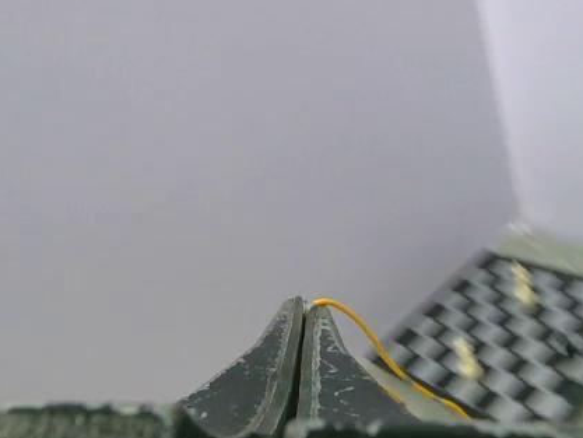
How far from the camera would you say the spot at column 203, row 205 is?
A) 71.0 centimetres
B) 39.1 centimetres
A) 71.0 centimetres

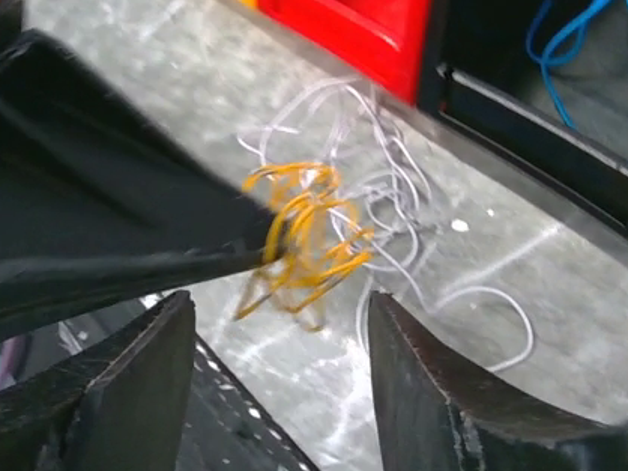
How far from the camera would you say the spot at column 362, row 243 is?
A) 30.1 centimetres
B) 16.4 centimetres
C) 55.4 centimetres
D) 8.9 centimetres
A) 30.1 centimetres

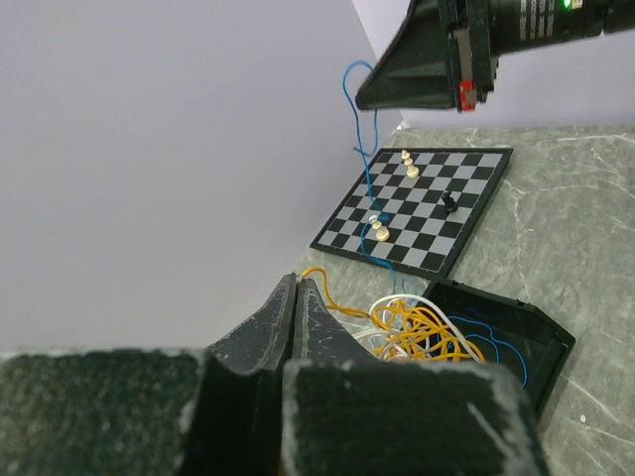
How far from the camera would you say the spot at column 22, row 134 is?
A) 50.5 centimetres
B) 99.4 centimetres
A) 50.5 centimetres

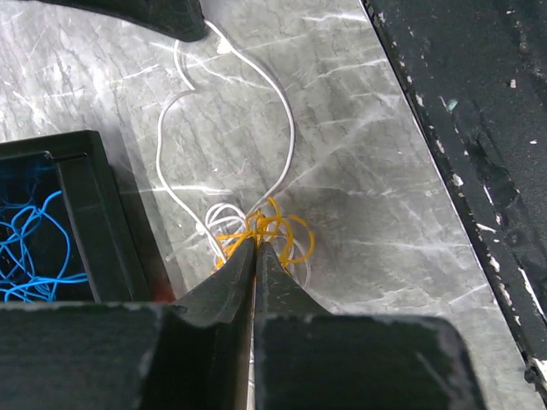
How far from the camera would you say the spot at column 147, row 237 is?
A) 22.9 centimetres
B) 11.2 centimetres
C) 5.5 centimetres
A) 22.9 centimetres

